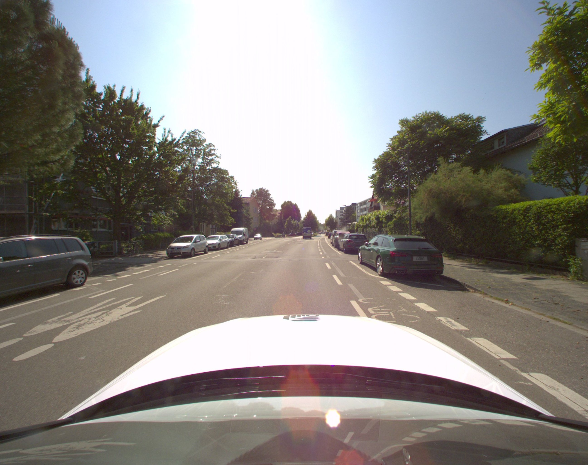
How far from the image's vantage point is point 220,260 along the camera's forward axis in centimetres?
1213

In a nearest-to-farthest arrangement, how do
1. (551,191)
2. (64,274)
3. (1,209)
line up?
(64,274) < (551,191) < (1,209)

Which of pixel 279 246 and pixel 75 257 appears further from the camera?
pixel 279 246

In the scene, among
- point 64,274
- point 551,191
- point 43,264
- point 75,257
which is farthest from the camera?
point 551,191

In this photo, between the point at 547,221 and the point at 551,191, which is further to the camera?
the point at 551,191

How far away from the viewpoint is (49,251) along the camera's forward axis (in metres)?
6.58

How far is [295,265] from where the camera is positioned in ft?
32.2

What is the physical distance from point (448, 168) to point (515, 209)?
12.1 ft

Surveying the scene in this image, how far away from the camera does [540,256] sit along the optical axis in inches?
282

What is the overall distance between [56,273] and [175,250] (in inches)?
336

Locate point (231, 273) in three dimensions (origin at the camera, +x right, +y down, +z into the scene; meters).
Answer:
(-2.44, 1.54, 8.10)

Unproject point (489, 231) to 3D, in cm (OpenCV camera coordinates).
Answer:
(776, 2, 892)

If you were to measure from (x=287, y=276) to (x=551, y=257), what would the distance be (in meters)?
8.18

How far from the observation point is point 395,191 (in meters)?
19.5

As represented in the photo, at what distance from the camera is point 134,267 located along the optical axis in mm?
10651

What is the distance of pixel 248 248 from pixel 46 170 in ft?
45.5

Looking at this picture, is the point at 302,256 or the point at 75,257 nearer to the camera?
the point at 75,257

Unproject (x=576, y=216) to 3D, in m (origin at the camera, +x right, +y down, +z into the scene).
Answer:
(7.91, -0.40, 6.26)

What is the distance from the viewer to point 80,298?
5.47 meters

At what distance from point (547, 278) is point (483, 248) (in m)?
3.36

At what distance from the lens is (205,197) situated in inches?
1542

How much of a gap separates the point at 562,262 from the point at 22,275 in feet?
48.1

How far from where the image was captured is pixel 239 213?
55349 millimetres
